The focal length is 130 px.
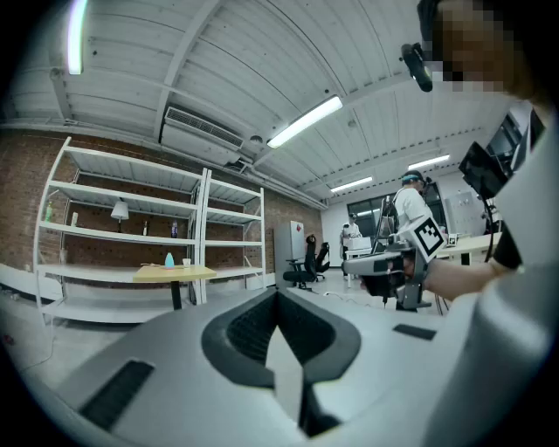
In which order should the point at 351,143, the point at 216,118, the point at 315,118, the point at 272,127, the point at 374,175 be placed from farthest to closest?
the point at 374,175, the point at 351,143, the point at 272,127, the point at 216,118, the point at 315,118

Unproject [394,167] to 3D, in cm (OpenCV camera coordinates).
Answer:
(331.5, -163.5, 293.2)

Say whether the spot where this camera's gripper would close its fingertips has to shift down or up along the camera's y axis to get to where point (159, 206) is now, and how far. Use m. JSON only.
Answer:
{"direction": "up", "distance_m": 0.269}

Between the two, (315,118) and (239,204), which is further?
(239,204)

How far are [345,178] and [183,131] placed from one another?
407.9 cm

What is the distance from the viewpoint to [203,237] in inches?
56.89

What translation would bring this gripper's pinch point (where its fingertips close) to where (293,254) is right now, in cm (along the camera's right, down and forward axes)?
(29.7, 60.8, 265.0)

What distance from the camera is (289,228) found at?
2.843 metres

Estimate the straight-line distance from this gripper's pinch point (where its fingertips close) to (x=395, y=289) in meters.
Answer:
0.230

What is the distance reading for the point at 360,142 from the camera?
2.237 m

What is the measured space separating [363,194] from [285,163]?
134.21 inches

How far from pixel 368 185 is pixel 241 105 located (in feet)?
15.095

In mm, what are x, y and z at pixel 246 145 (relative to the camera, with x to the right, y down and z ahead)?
(-636, -1519, 2298)

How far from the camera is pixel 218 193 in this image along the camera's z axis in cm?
207.1

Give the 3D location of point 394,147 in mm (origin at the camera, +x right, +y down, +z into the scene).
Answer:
(2643, -1748, 2219)

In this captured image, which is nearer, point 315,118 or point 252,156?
point 315,118

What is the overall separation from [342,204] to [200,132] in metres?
5.119

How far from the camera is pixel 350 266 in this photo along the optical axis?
0.196m

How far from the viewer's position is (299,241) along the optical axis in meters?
2.975

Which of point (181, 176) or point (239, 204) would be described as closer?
point (181, 176)

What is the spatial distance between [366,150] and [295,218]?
8.698 ft

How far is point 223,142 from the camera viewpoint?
189.4cm

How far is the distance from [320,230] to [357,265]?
17.348ft

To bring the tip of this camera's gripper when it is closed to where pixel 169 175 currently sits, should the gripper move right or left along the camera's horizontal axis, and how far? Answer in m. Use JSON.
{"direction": "left", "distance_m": 1.436}

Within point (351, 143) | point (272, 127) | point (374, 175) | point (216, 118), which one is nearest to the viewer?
point (216, 118)

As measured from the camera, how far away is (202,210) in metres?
1.498

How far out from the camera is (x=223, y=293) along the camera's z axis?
6.282ft
